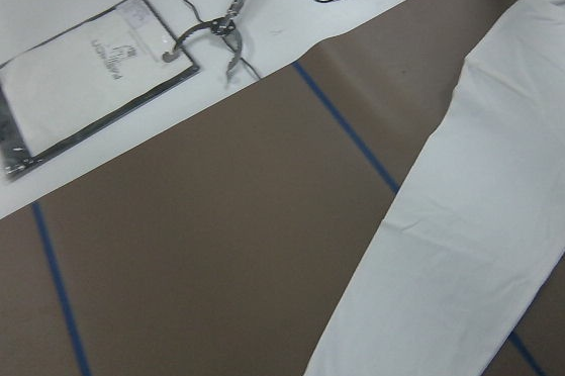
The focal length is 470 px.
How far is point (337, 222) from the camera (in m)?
0.575
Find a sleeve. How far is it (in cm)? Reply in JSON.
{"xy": [488, 209], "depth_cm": 56.6}
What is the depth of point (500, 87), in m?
0.652
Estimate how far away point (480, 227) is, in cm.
55.5
